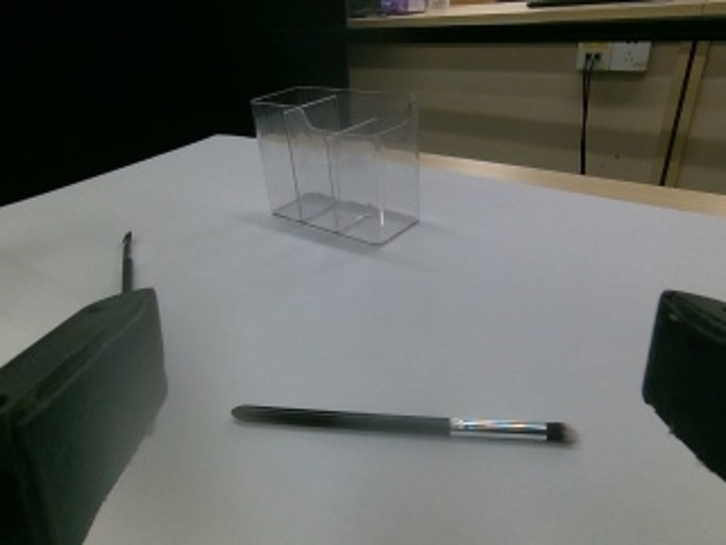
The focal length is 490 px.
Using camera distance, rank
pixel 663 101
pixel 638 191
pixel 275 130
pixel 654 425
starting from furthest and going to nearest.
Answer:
1. pixel 663 101
2. pixel 638 191
3. pixel 275 130
4. pixel 654 425

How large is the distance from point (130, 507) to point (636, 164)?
153.5 centimetres

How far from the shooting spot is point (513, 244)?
36.2 cm

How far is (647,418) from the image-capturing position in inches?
8.46

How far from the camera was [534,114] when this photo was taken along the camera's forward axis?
148.4cm

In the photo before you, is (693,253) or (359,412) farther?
(693,253)

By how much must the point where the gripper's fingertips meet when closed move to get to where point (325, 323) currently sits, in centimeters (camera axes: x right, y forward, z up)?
(-3.0, 18.3, -2.4)

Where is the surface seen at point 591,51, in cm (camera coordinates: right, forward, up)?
(60.5, 130.5, 58.8)

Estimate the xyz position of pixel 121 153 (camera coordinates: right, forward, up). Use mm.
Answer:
(-457, 923, 226)

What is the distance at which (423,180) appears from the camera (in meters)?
0.48

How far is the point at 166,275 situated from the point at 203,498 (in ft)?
0.67

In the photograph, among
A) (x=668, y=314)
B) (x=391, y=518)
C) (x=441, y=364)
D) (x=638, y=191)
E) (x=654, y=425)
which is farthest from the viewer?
(x=638, y=191)

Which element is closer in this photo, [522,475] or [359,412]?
[522,475]

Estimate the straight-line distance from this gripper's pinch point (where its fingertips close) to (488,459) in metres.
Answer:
0.12

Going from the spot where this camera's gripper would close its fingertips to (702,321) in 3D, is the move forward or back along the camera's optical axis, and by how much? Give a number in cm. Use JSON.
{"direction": "back", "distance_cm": 4.3}

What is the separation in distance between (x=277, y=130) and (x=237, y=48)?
0.82 meters

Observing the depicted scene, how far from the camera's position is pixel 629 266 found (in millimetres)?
323

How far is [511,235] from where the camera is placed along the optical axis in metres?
0.38

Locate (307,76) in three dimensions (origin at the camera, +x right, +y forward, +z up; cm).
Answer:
(-14.5, 128.0, 51.2)

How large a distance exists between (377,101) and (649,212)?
23.2 cm

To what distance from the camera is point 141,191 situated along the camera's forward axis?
533mm

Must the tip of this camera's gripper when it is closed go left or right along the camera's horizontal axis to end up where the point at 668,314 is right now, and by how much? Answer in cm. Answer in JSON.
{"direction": "right", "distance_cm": 3.9}

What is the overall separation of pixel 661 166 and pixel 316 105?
51.66 inches

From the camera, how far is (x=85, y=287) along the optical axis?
1.175 feet

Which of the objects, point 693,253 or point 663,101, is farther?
point 663,101

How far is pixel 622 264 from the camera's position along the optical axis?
0.33 meters

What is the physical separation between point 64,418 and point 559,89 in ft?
5.17
